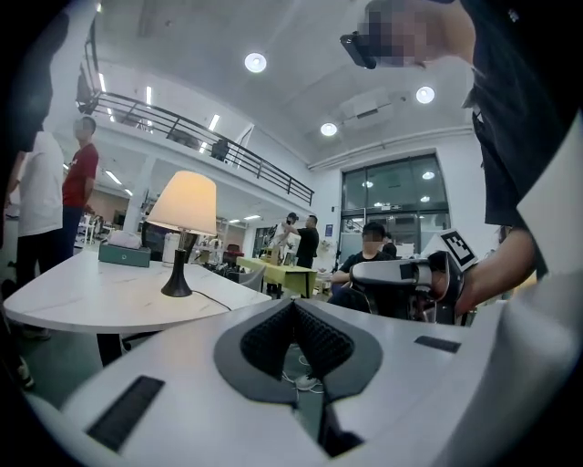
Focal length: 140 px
The range from the camera to point column 236, row 184 is 3.32 m.
The range from the camera to point column 317, row 199 is 5.50 m.
The range from the camera to point column 303, row 183 is 5.42 m.
The range from the camera to point column 183, row 146 is 2.26 m.
The range from the camera to point column 345, row 186 is 5.09 m.
The range from the camera to point column 363, row 116 is 2.85 m.
Relative to the camera, point column 231, row 249 sits at a depth of 3.37 m.
distance from point column 303, row 183 to point column 183, row 146 is roughly 4.26 m
